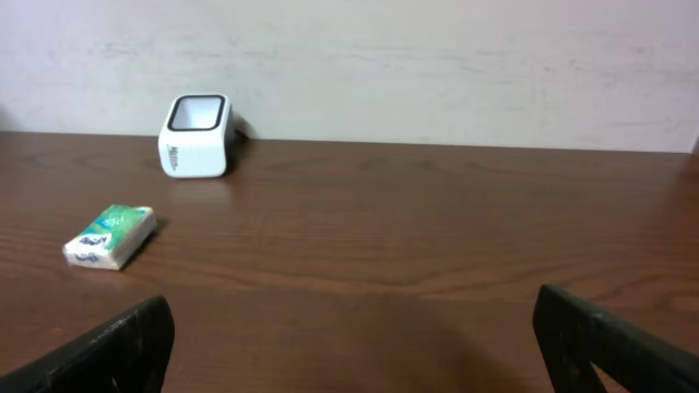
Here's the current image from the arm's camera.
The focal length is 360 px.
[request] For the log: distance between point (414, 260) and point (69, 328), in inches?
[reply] roughly 12 inches
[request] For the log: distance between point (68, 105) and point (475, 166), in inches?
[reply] roughly 27 inches
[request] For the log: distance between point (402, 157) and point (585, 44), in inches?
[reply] roughly 12 inches
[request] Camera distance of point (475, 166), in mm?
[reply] roughly 533 millimeters
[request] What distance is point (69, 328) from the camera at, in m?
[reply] roughly 0.28 meters
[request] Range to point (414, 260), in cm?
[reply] roughly 35 centimeters
